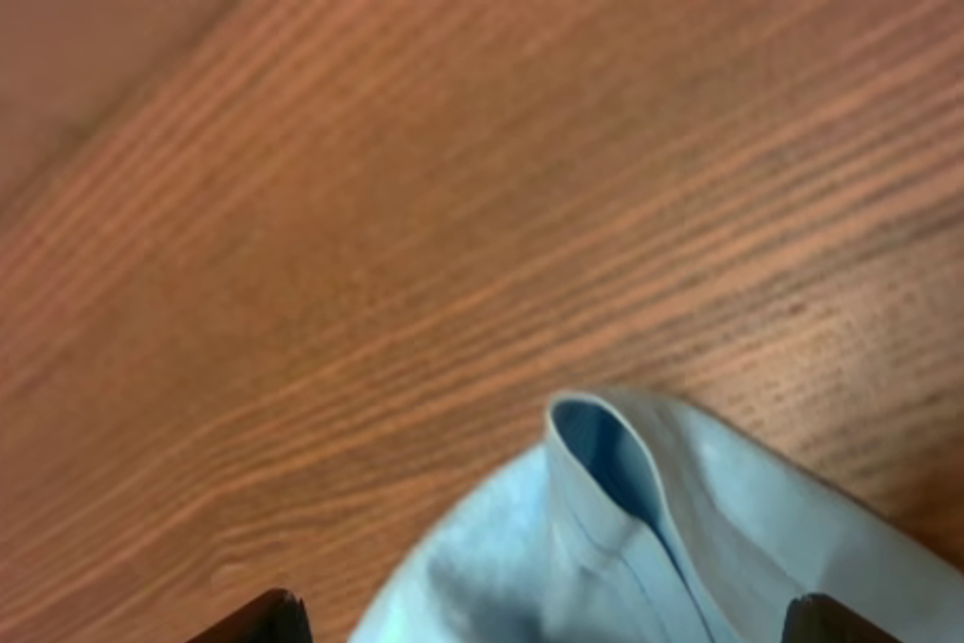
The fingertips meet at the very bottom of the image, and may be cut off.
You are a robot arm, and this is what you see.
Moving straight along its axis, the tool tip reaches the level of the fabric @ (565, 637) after 4 cm.
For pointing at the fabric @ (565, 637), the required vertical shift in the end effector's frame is down.
